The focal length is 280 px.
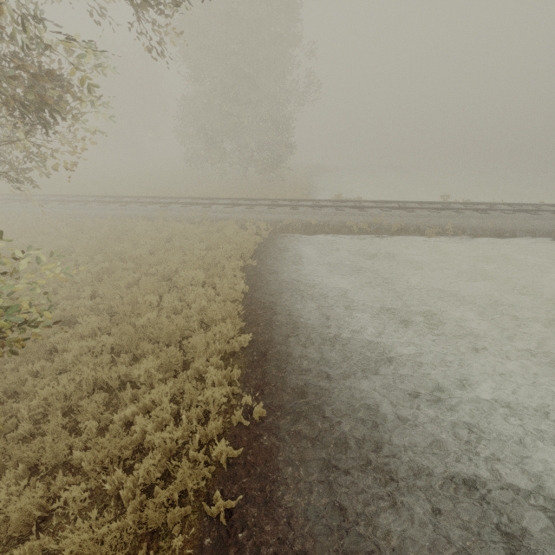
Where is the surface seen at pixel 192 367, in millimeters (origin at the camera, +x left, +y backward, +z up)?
(1940, -6367, -2059)

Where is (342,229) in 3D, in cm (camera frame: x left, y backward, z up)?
(-362, -1555, 270)

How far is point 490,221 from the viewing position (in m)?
15.6

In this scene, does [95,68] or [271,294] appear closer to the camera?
[95,68]

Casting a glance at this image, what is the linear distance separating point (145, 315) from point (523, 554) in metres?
8.88

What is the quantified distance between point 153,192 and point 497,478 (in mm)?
24632

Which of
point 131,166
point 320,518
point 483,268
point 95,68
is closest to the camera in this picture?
point 320,518

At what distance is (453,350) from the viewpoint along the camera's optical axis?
7578 mm

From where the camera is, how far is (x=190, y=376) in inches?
250

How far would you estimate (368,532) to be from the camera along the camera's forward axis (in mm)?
4055

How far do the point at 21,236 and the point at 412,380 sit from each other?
56.2 feet

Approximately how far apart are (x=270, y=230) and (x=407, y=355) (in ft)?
33.4

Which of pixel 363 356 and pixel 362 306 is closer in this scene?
pixel 363 356

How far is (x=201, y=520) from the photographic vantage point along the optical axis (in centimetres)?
412

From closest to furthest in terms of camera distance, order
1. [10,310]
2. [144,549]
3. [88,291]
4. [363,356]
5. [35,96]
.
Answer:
[10,310]
[144,549]
[35,96]
[363,356]
[88,291]

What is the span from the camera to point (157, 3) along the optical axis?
604 cm

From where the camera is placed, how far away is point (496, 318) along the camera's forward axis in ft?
29.6

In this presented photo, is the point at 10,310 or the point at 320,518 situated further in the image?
the point at 320,518

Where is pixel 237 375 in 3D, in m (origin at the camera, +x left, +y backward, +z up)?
(0.93, -6.40, -2.25)

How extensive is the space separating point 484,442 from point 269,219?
44.0 feet

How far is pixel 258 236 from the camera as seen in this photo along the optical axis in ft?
49.3
